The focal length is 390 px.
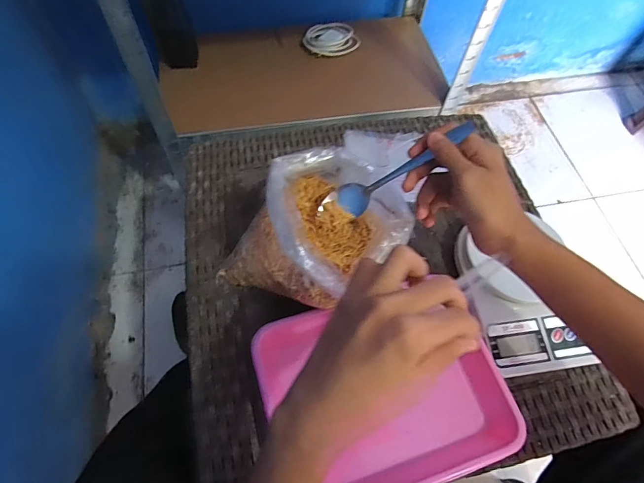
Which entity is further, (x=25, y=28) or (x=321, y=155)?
(x=25, y=28)

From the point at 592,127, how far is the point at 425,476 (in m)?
1.29

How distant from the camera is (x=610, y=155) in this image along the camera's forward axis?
1.19m

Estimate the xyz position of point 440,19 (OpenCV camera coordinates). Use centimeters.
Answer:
(31.0, -58.3, 102.2)

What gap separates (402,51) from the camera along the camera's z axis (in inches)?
33.12

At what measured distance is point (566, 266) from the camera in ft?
0.97

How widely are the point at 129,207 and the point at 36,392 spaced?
49.3cm

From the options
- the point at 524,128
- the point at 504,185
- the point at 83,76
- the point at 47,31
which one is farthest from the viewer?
the point at 524,128

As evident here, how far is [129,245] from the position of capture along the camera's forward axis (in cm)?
92.7

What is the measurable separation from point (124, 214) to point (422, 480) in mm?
896

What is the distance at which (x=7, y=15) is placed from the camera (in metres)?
0.71

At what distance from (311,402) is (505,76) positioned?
129.6 centimetres

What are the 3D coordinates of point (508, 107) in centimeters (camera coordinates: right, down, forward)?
(57.0, -40.9, 118.9)

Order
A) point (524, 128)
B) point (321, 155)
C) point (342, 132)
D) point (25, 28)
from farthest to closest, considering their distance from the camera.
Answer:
point (524, 128), point (25, 28), point (342, 132), point (321, 155)

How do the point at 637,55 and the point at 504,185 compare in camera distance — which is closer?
the point at 504,185

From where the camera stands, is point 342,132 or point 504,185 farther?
point 342,132

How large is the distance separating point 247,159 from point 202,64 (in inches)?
16.62

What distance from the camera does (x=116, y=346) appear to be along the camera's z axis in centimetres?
81.5

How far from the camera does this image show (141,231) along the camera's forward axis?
0.95m

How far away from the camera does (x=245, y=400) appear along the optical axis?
38.5 cm

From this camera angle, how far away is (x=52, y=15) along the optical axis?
85.7 centimetres

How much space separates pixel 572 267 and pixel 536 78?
120.6cm

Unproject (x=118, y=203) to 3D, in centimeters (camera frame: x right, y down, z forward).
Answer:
(-51.8, -9.6, 98.8)
